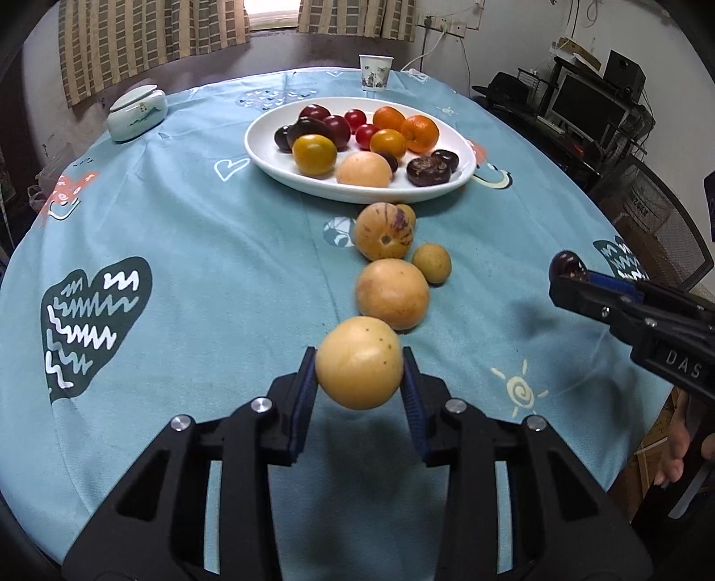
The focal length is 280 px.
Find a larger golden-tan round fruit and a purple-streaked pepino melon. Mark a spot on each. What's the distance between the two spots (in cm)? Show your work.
Larger golden-tan round fruit: at (392, 294), depth: about 14.9 cm
Purple-streaked pepino melon: at (384, 230), depth: about 17.7 cm
Offset in the image plane: about 4.0 cm
Depth offset = 17.7 - 14.9 = 2.8 cm
Total distance = sqrt(offset in the image plane^2 + depth offset^2) = sqrt(4.0^2 + 2.8^2) = 4.9 cm
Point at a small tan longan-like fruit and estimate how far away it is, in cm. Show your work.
Position in the image: (431, 263)
Edges: (419, 245), (447, 279)
Size in pixels = sqrt((447 - 419)^2 + (279 - 245)^2) = 44 px
Real size: about 3.0 cm
Depth = focal length * real size / size in pixels = 280 * 3.0 / 44 = 19.1 cm
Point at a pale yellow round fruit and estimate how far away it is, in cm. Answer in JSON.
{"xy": [359, 363], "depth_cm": 9.4}
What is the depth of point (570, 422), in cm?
12.7
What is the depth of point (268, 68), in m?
0.84
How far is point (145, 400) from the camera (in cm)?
11.9
